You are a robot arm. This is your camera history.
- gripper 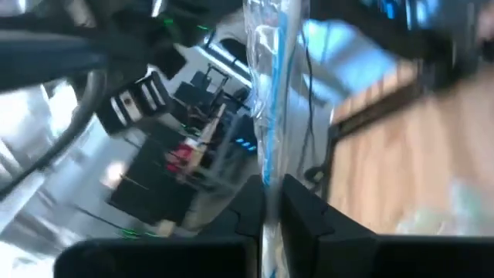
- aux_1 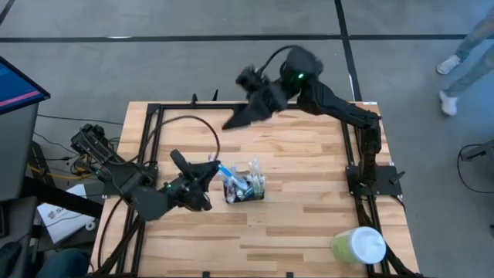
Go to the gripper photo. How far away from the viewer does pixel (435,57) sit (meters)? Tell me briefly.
Estimated at 0.543 meters.

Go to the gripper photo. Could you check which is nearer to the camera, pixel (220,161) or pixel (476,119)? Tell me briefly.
Pixel (476,119), by the look of it.

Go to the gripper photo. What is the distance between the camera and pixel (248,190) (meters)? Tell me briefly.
Estimated at 0.088 meters.

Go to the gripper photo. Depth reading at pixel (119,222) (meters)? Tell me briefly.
It's about 3.551 meters away.

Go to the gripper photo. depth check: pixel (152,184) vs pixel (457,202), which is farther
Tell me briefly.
Pixel (152,184) is further.

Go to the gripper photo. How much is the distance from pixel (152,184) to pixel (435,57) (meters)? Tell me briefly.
Roughly 3.793 meters in a straight line.

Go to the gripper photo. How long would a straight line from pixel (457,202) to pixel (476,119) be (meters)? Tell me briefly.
It comes to 0.172 meters.

